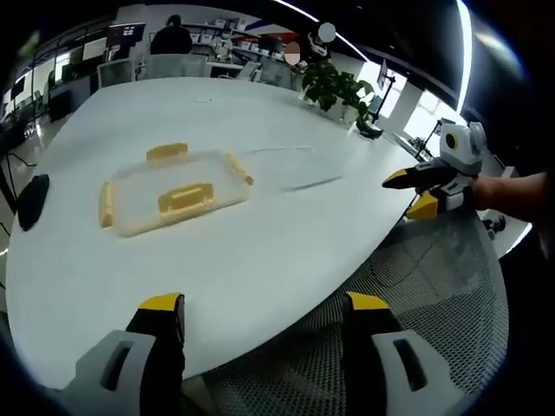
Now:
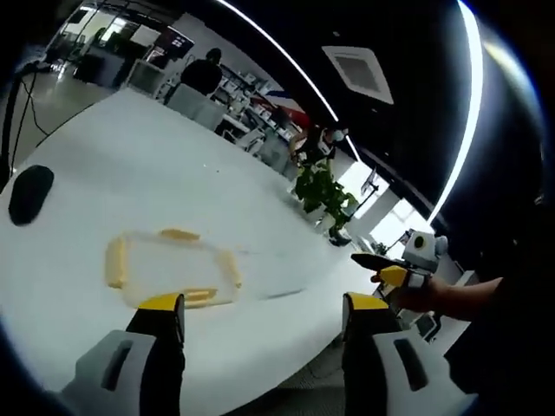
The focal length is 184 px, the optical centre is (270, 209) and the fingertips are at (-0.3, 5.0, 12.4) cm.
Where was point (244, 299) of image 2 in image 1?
[259, 195]
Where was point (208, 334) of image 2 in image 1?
[216, 240]
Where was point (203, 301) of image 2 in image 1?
[200, 204]
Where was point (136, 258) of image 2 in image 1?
[125, 191]
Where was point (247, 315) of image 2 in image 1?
[265, 211]
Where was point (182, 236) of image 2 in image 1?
[168, 151]
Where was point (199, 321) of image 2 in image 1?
[201, 227]
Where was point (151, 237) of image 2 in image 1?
[139, 168]
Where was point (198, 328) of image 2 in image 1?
[199, 238]
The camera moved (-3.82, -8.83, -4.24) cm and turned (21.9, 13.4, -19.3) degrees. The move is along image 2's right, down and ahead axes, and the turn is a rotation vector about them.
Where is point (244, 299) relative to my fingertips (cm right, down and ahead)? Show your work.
Match in image 1: (259, 195)
Lens distortion: too large to triangulate
Estimated depth ~ 27.0 cm
Right of the camera ~ -4.3 cm
Down from the camera ~ 14.5 cm
Offset = (right, down, depth) - fingertips = (-4.3, 14.5, 27.0) - (-0.3, 5.0, 12.4) = (-4.0, 9.5, 14.6) cm
Would closing now pinch that exact spot? no
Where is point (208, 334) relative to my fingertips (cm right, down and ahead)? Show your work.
Match in image 1: (216, 240)
Lens distortion: too large to triangulate
Estimated depth ~ 17.9 cm
Right of the camera ~ -7.6 cm
Down from the camera ~ 15.3 cm
Offset = (right, down, depth) - fingertips = (-7.6, 15.3, 17.9) - (-0.3, 5.0, 12.4) = (-7.3, 10.3, 5.5) cm
Would closing now pinch that exact spot? no
